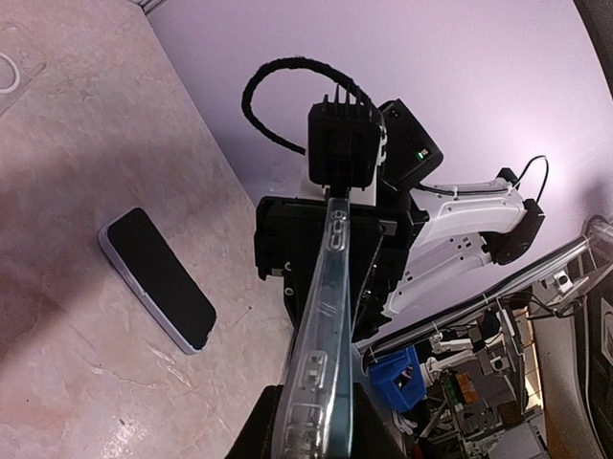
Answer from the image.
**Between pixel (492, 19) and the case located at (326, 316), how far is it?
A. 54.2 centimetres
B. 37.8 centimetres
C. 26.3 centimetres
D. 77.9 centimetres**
D

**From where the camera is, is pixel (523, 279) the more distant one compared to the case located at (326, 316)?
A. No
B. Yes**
B

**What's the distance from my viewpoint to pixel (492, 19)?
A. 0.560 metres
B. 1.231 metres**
A

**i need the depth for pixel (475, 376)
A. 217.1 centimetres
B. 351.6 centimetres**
B

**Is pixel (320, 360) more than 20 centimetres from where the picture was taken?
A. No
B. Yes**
A

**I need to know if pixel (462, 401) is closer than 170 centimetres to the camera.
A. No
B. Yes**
A

